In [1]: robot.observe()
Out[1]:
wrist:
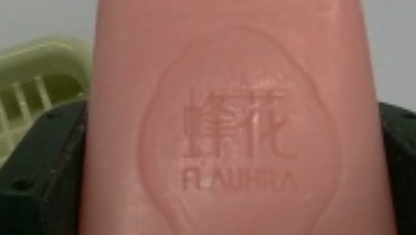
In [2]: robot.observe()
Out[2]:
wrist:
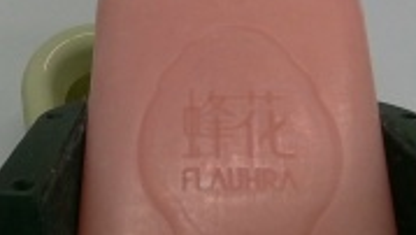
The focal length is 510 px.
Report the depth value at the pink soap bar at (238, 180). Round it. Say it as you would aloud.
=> eight centimetres
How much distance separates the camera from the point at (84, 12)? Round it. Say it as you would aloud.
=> nineteen centimetres
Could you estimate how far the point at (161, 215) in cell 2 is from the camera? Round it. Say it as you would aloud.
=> eight centimetres
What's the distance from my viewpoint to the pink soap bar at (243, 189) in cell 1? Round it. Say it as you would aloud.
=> eight centimetres
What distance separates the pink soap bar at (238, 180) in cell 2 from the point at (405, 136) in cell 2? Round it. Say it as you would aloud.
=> three centimetres
